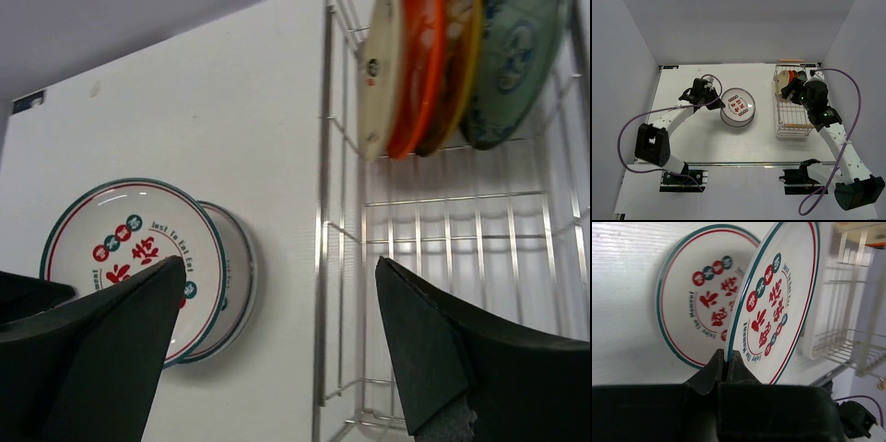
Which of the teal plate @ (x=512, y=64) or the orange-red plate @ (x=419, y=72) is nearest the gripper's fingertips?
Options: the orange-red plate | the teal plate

the orange-red plate

